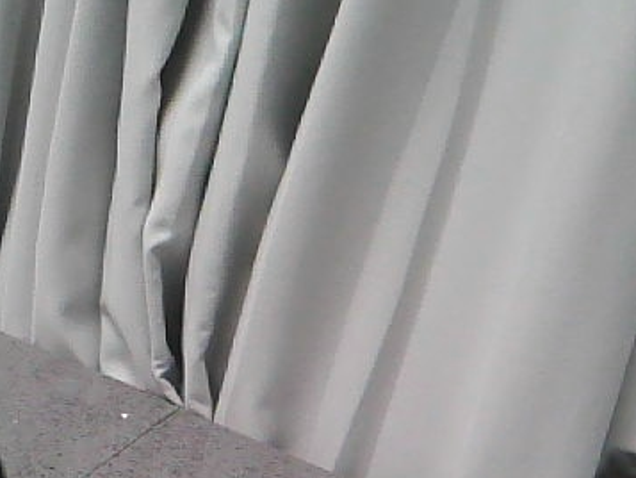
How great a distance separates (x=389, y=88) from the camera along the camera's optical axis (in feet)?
2.07

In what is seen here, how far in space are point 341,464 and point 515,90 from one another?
1.035 feet

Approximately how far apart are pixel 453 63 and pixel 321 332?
0.739 ft

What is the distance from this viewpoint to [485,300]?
636 millimetres

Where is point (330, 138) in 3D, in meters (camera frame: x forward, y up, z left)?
(0.629, 0.072, -0.009)

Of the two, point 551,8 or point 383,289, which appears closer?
point 551,8

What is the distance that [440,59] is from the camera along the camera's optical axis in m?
0.64

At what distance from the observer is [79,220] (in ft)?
2.31

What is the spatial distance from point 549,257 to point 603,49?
0.14m

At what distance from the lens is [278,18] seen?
0.62 metres

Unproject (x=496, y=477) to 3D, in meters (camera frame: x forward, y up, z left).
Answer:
(0.632, -0.174, -0.130)

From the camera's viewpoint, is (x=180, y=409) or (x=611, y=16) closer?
(x=611, y=16)

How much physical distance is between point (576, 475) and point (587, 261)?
0.15 meters

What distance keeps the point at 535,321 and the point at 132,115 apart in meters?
0.33

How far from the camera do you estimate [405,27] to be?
62.0cm

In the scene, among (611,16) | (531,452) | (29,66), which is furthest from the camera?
(29,66)

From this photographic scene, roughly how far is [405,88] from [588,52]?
5.04 inches

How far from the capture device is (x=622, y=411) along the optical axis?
0.62m

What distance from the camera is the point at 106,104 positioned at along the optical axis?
68.5cm

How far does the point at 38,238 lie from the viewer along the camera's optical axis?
0.71 m

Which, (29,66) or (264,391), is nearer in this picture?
(264,391)

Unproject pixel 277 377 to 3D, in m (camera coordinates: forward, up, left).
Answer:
(0.682, -0.109, 0.032)

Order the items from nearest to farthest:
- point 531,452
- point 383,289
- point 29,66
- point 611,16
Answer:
1. point 611,16
2. point 531,452
3. point 383,289
4. point 29,66
